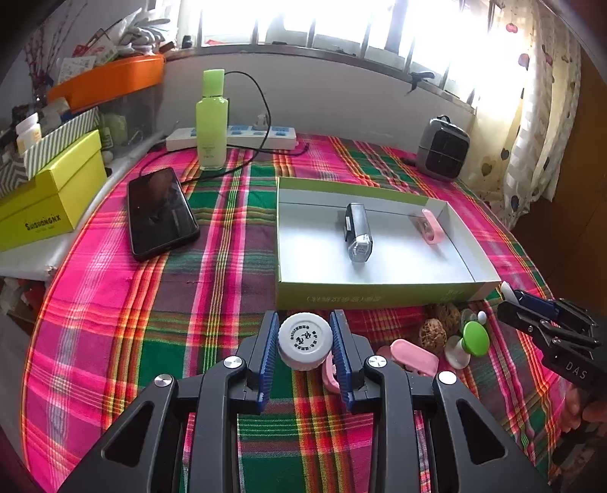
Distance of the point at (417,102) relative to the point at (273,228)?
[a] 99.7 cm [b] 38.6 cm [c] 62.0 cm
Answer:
c
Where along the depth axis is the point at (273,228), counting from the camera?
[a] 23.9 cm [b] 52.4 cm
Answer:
a
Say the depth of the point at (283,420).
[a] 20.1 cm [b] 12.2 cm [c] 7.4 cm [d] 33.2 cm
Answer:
b
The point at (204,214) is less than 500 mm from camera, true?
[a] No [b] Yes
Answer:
b
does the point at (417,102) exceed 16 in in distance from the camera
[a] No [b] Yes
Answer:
b
